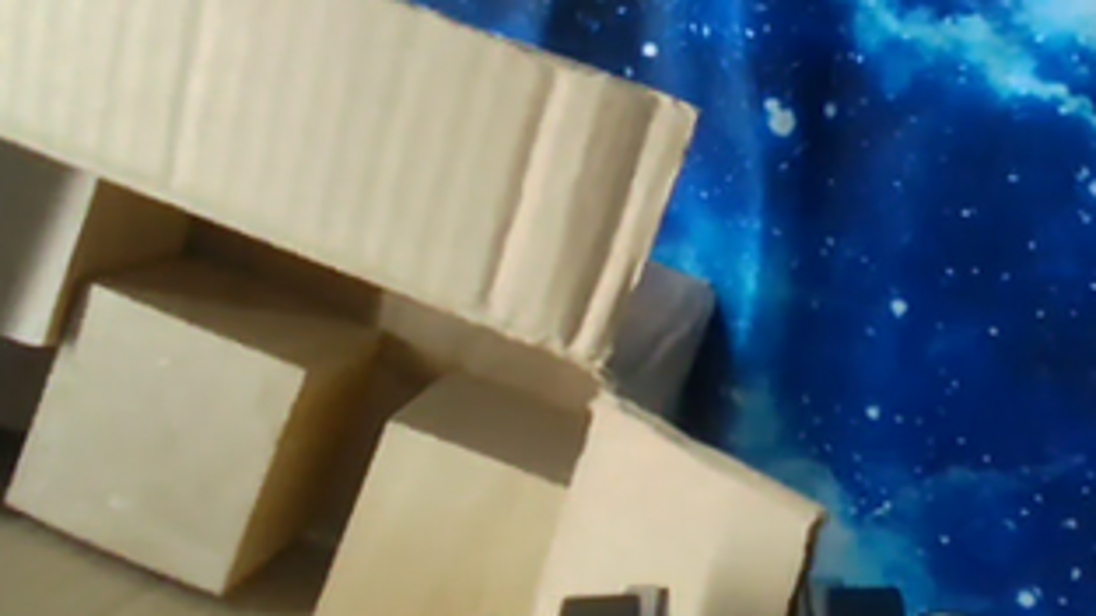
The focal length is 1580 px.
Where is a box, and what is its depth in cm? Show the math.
Position in the image: (211, 369)
Endpoints: (130, 557), (254, 279)
Size in the image = √((254 − 130)² + (557 − 279)²) = 304 px
True size ≈ 7.4 cm
Depth = focal length × true size ÷ size in the image = 1580 × 7.4 ÷ 304 = 38.5 cm
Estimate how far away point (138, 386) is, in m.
0.378
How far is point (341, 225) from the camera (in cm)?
28.8
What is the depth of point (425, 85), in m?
0.275
